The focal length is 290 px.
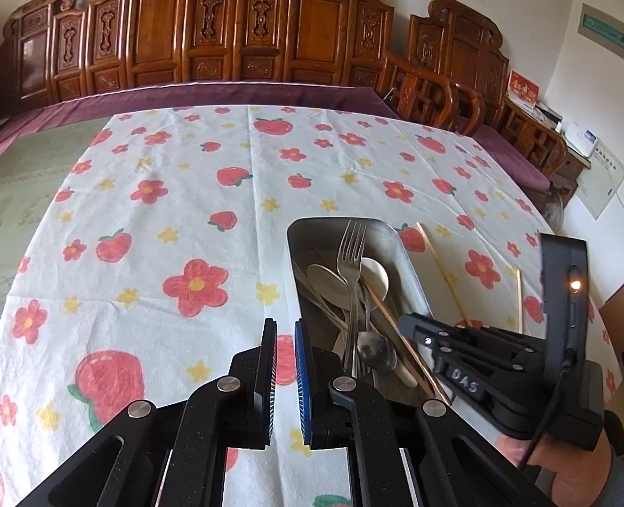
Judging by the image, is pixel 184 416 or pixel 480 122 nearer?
pixel 184 416

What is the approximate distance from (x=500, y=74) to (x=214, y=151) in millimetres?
1705

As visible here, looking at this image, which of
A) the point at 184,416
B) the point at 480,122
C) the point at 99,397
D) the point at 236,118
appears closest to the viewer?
the point at 184,416

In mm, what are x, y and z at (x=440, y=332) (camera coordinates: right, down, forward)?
(95, 57, 193)

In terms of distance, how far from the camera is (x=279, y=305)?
28.4 centimetres

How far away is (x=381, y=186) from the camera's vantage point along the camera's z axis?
1.494 feet

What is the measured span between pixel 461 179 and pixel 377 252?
0.359 m

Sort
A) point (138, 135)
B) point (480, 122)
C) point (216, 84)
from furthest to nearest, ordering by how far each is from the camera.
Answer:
point (216, 84)
point (480, 122)
point (138, 135)

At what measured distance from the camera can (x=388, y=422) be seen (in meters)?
0.062

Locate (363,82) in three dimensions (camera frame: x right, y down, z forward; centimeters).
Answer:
(25.5, -78.6, 116.1)

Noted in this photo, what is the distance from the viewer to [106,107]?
0.778 meters

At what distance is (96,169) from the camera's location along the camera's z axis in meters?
0.374

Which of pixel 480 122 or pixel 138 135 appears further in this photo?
pixel 480 122

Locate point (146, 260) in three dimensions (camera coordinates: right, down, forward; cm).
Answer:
(-18.4, 0.7, 28.5)

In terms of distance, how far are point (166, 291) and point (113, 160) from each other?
307 mm

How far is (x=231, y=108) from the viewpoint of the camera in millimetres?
572

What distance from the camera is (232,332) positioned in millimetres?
255

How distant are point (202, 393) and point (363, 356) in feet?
0.621

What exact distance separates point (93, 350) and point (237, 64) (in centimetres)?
120.7

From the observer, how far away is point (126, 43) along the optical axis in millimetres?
810

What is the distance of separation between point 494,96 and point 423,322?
1.734m

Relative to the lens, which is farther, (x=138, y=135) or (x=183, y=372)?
(x=138, y=135)

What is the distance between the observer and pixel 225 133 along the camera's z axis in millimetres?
492
